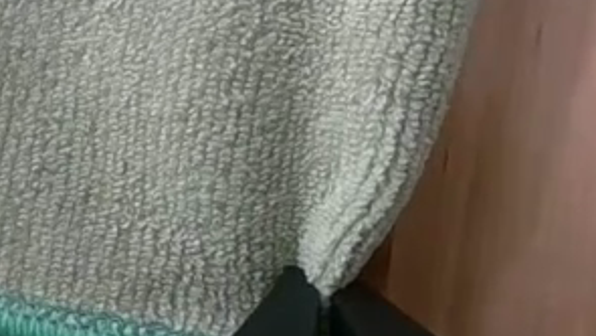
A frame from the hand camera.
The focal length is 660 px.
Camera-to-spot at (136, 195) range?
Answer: about 10.8 centimeters
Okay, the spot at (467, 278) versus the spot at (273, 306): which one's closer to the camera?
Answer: the spot at (273, 306)
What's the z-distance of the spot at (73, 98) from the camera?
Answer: about 10.8 centimeters
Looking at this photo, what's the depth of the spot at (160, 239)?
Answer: about 10.8 centimeters
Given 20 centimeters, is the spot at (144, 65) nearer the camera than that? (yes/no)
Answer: yes
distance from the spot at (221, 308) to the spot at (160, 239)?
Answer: about 1.5 centimeters
